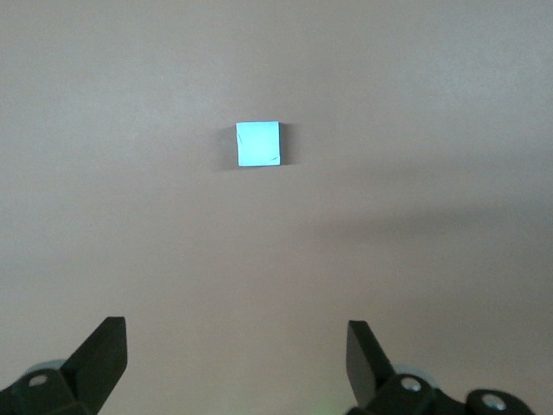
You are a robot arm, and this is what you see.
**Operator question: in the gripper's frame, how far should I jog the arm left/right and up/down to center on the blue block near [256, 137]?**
right 0.3 cm, up 11.8 cm

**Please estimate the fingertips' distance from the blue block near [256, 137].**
39.4 cm

